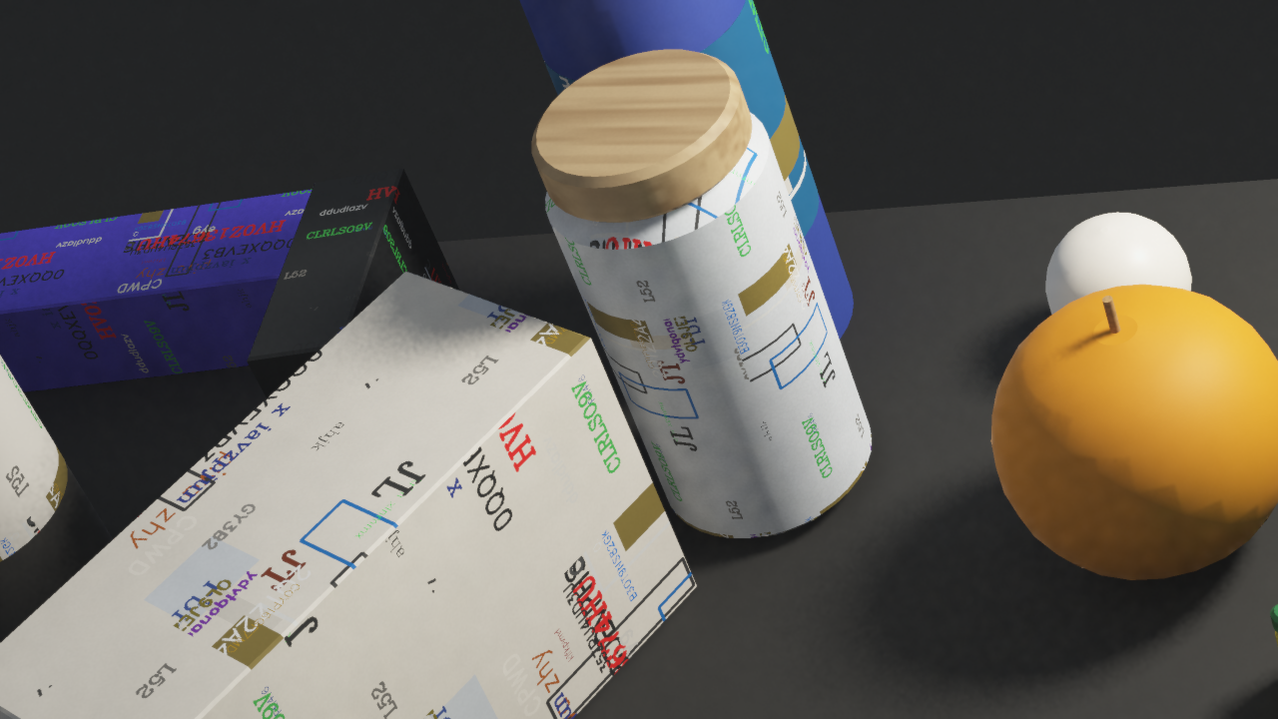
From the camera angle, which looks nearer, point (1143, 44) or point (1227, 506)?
point (1227, 506)

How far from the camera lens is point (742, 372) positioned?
2.278 ft

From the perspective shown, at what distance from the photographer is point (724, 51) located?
0.722 metres

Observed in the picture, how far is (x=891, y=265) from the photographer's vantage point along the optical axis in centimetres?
81.1

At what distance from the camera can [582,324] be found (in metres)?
0.837

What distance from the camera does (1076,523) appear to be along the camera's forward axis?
65.1 cm

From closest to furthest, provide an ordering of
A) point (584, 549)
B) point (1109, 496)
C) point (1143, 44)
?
point (1109, 496) < point (584, 549) < point (1143, 44)

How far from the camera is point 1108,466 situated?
2.100ft

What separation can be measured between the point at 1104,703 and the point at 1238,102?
1.322 m

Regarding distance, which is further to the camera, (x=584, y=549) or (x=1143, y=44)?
(x=1143, y=44)

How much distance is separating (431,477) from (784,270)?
109 mm

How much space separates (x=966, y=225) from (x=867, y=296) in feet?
0.130

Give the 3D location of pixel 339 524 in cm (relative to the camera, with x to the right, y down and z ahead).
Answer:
(-7.3, 4.0, 64.9)

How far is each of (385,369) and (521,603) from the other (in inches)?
2.75

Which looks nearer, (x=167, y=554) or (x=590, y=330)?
(x=167, y=554)

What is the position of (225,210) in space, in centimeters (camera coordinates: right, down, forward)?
(-13.7, -4.9, 88.2)

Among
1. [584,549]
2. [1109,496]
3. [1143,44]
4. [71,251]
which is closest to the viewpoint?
[1109,496]

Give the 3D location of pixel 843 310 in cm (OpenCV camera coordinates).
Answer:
(6.1, -1.5, 79.3)

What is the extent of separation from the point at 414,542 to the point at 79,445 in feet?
0.844

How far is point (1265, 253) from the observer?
76.3cm

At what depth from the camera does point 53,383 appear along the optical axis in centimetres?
89.8

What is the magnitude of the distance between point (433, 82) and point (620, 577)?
160.1 centimetres

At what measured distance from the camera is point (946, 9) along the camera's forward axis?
6.940ft
